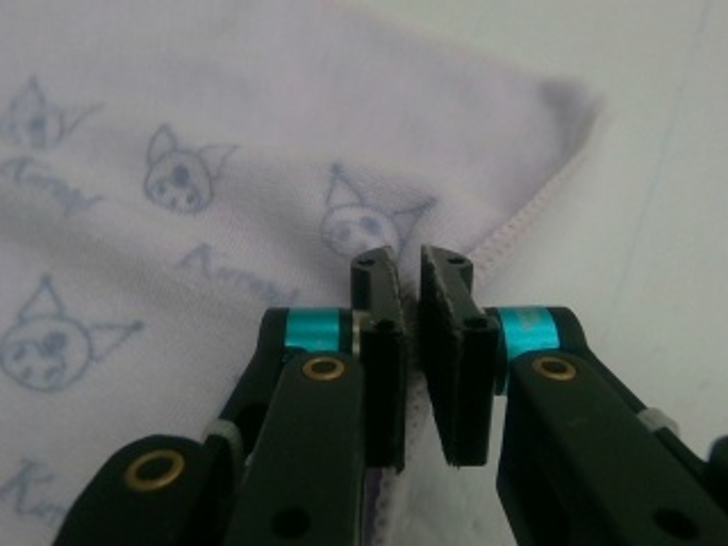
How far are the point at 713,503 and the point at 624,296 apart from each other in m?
0.09

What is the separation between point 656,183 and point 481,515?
0.352 ft

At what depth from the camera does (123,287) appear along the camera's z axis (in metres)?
0.12

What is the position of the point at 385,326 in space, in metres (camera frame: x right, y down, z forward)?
(0.003, 0.009, 0.080)

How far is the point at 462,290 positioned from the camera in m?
0.09

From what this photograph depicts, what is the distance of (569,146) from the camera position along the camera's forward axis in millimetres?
150

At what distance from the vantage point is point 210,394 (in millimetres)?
95

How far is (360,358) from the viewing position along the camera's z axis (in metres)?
0.08

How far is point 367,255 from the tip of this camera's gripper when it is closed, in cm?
1.7

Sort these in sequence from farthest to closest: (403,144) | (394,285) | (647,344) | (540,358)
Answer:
1. (403,144)
2. (647,344)
3. (394,285)
4. (540,358)

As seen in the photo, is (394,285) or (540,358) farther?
(394,285)

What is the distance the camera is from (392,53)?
164 millimetres

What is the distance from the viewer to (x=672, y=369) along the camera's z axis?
11.9cm

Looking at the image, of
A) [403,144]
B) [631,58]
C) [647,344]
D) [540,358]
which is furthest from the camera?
[631,58]

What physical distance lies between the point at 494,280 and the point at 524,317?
31mm

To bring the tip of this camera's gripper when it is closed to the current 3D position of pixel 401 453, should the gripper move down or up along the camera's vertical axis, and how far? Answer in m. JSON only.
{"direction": "down", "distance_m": 0.023}

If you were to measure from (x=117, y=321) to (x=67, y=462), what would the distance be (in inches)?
1.25

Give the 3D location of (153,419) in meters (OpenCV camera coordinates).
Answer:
(-0.044, 0.031, 0.103)

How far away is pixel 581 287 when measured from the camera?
127mm

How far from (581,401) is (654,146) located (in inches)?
4.81

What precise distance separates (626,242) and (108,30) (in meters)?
0.17

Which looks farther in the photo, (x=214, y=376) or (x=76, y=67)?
(x=76, y=67)

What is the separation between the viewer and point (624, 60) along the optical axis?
0.556 feet

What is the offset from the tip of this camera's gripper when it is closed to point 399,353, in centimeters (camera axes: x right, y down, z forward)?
(-0.2, 0.6, -3.5)

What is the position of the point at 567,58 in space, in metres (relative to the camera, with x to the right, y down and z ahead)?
(0.069, -0.073, 0.168)

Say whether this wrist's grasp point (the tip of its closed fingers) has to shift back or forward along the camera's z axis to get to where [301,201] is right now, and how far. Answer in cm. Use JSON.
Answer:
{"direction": "forward", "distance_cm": 2.2}

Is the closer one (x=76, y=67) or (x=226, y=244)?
(x=226, y=244)
